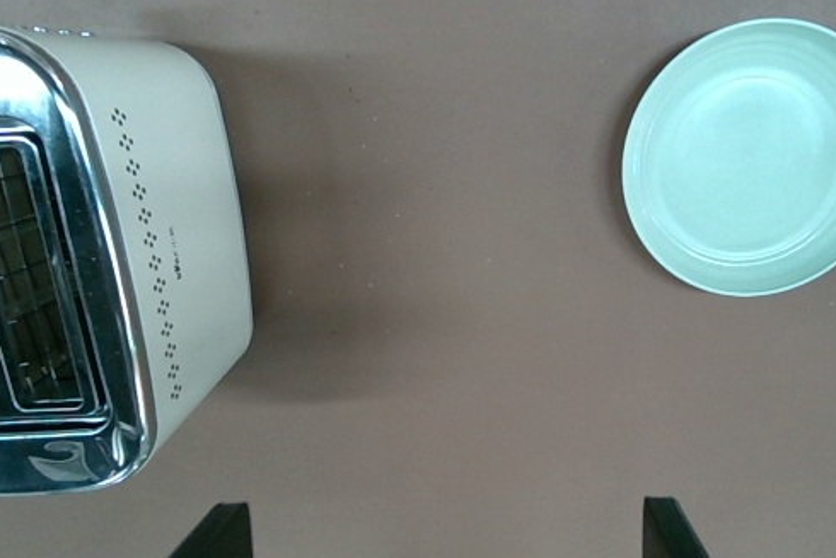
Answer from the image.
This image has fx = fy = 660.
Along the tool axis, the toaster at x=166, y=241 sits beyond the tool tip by 21.5 cm.
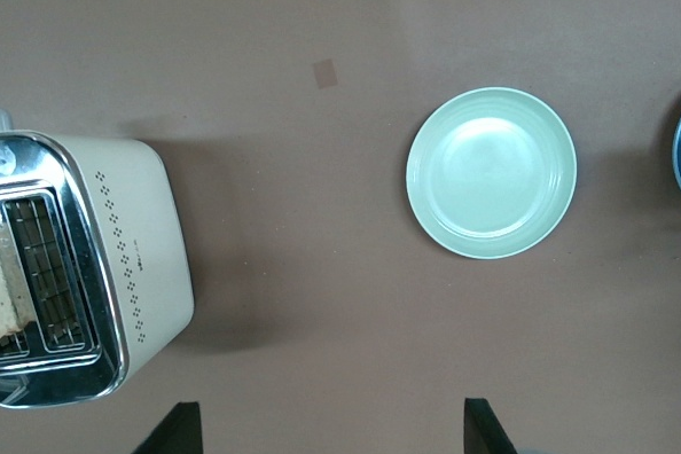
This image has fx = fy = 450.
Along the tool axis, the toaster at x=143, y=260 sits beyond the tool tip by 28.4 cm.
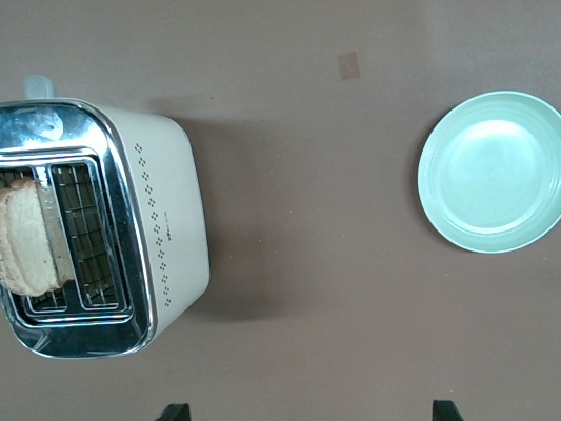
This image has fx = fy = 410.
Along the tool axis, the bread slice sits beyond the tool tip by 19.0 cm.
